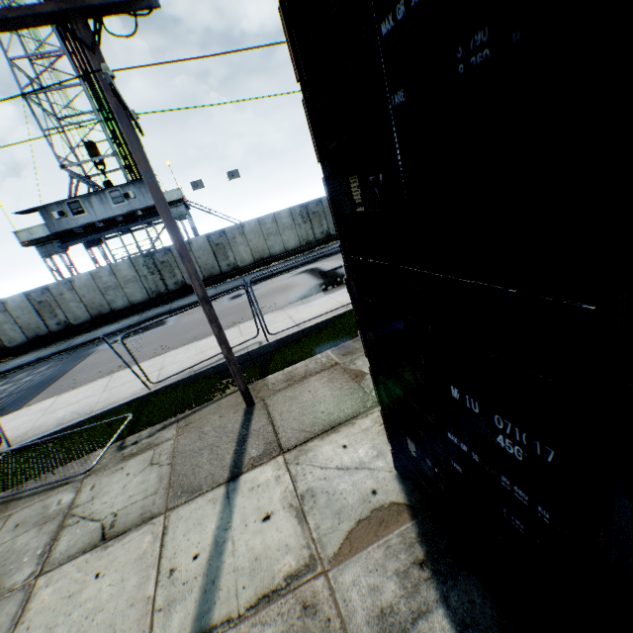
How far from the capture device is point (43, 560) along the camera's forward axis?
498 centimetres

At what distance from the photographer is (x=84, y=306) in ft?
65.8

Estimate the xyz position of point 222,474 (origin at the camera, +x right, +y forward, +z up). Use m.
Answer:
(-1.66, 5.57, -2.78)

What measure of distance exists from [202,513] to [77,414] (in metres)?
7.00

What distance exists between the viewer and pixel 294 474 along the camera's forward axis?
5.12m

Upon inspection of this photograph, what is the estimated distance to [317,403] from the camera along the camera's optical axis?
664 centimetres

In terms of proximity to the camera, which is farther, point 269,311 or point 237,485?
point 269,311

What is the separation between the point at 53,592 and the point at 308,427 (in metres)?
4.24

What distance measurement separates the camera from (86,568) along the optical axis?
4633mm

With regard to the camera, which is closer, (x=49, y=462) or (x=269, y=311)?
(x=49, y=462)

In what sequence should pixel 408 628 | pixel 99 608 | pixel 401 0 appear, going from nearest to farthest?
pixel 401 0 → pixel 408 628 → pixel 99 608

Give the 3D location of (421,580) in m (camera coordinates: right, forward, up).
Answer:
(1.12, 3.36, -2.79)

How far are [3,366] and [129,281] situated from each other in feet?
26.4

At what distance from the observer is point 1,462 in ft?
27.2

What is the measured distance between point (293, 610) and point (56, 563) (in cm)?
404

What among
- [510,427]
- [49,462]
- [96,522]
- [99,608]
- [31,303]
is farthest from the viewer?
[31,303]

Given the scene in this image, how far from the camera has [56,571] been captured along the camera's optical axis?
4.73m

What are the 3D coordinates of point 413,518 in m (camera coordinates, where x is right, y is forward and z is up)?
(1.22, 3.95, -2.53)

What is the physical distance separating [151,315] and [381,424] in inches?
700

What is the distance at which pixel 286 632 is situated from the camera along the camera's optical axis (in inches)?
129

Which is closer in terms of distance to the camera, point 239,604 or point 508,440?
point 508,440

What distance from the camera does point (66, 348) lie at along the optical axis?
58.1 ft

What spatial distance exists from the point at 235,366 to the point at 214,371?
346cm
